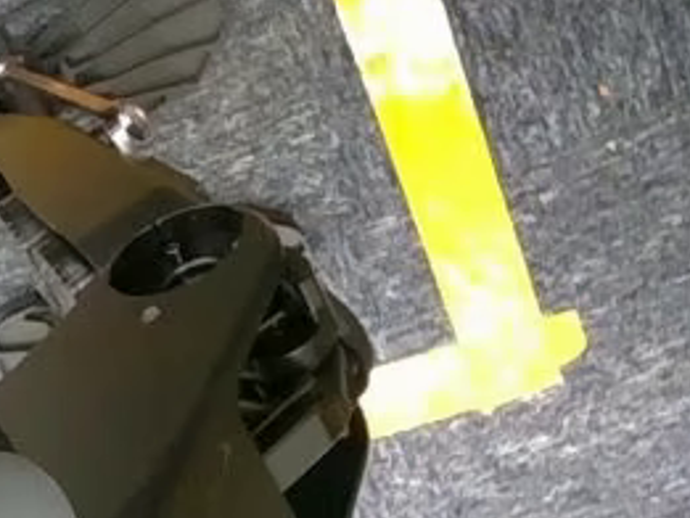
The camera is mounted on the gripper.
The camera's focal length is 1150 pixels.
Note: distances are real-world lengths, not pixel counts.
Tell me how far it is between the point at (352, 159) and the point at (519, 154).
About 11.2 cm

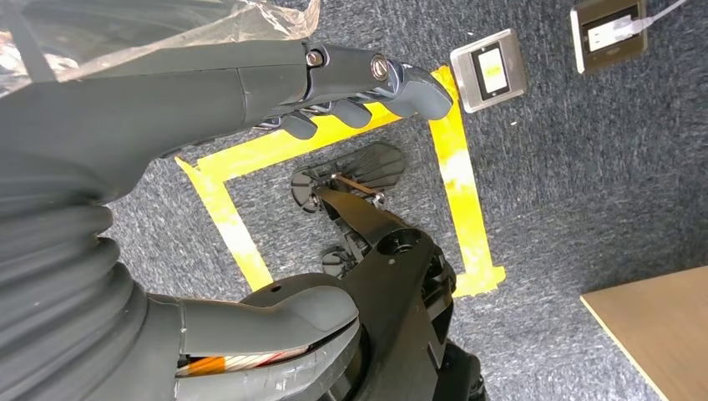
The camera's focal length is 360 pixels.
Tell me how far it is between the point at (453, 172) and the point at (561, 193).
About 23.7 cm

